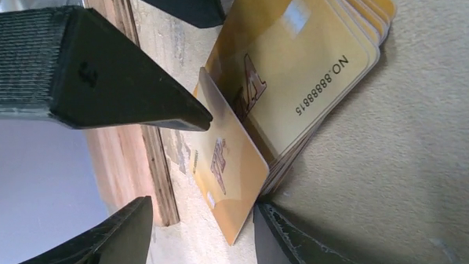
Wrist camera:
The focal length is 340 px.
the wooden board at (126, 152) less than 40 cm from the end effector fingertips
Yes
